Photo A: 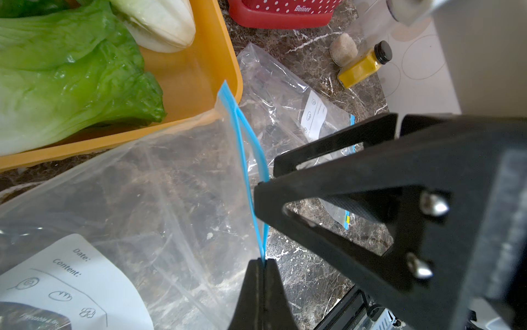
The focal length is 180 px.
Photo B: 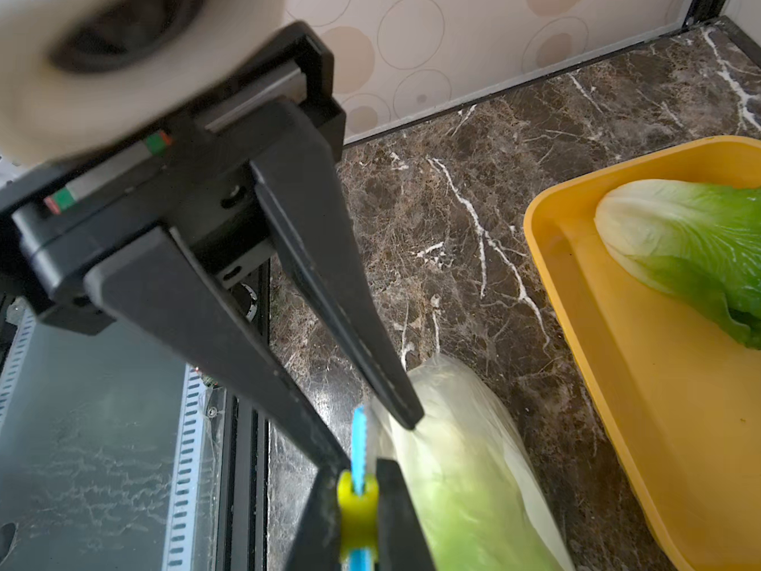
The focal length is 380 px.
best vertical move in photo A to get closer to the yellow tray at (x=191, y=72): up
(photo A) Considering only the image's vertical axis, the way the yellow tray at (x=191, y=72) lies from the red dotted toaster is down.
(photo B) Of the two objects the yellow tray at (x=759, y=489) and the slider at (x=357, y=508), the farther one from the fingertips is the yellow tray.
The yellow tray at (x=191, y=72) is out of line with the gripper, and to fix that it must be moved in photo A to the right.
